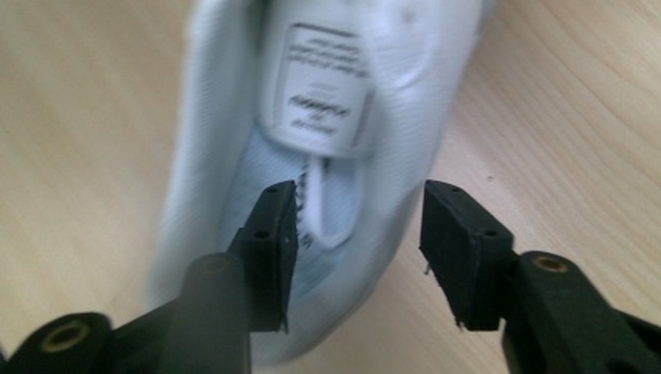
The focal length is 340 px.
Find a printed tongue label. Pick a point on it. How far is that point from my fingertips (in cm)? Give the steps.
Where the fingertips would meet: pixel (356, 206), depth: about 11.2 cm
Printed tongue label: pixel (312, 120), depth: about 13.6 cm
Forward = object depth - fingertip depth = 13.6 - 11.2 = 2.4 cm
Right of the fingertips: about -1.6 cm
Down from the fingertips: about -3.3 cm
Distance = sqrt(forward^2 + right^2 + down^2) = sqrt(2.4^2 + (-1.6)^2 + (-3.3)^2) = 4.4 cm
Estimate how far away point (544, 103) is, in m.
0.187
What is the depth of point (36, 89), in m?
0.206
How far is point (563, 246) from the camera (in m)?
0.183
